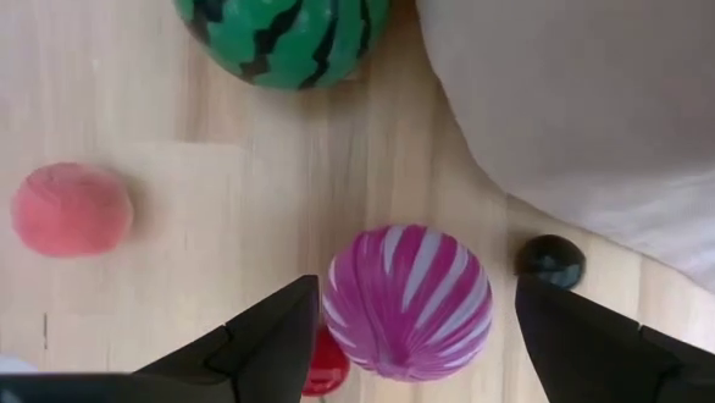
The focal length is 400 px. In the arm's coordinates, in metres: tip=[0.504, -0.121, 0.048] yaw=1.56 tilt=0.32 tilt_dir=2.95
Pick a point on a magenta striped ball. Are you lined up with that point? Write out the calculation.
Magenta striped ball: pixel (409, 293)
Going straight down, the gripper lands at: (424, 287)
Offset right in the image ≈ -0.004 m
Offset up in the image ≈ -0.002 m
Image right, in the arm's axes = (cos(yaw), sin(yaw)) = (cos(1.56), sin(1.56)) = (0.011, 1.000)
Image up, in the arm's axes = (-sin(yaw), cos(yaw)) = (-1.000, 0.011)
Move = offset right × image right + offset up × image up = -0.004 × (0.011, 1.000) + (-0.002) × (-1.000, 0.011) = (0.002, -0.004) m
Goal = tip + move = (0.504, -0.121) + (0.002, -0.004) = (0.506, -0.125) m
Length of the move = √(0.002² + (-0.004)²) = 0.004 m
Lined up (within 0.02 m)? 0.004 < 0.02, so yes
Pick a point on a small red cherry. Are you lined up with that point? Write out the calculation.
Small red cherry: pixel (328, 373)
Going straight down, the gripper lands at: (424, 287)
Offset right in the image ≈ -0.030 m
Offset up in the image ≈ -0.036 m
Image right, in the arm's axes = (cos(yaw), sin(yaw)) = (cos(1.56), sin(1.56)) = (0.011, 1.000)
Image up, in the arm's axes = (-sin(yaw), cos(yaw)) = (-1.000, 0.011)
Move = offset right × image right + offset up × image up = -0.030 × (0.011, 1.000) + (-0.036) × (-1.000, 0.011) = (0.036, -0.030) m
Goal = tip + move = (0.504, -0.121) + (0.036, -0.030) = (0.540, -0.151) m
Length of the move = √(0.036² + (-0.030)²) = 0.047 m
Lined up (within 0.02 m)? 0.047 ≥ 0.02, so no
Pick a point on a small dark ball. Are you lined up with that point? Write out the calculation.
Small dark ball: pixel (550, 260)
Going straight down, the gripper lands at: (424, 287)
Offset right in the image ≈ 0.051 m
Offset up in the image ≈ 0.004 m
Image right, in the arm's axes = (cos(yaw), sin(yaw)) = (cos(1.56), sin(1.56)) = (0.011, 1.000)
Image up, in the arm's axes = (-sin(yaw), cos(yaw)) = (-1.000, 0.011)
Move = offset right × image right + offset up × image up = 0.051 × (0.011, 1.000) + 0.004 × (-1.000, 0.011) = (-0.003, 0.051) m
Goal = tip + move = (0.504, -0.121) + (-0.003, 0.051) = (0.501, -0.070) m
Length of the move = √((-0.003)² + 0.051²) = 0.051 m
Lined up (within 0.02 m)? 0.051 ≥ 0.02, so no
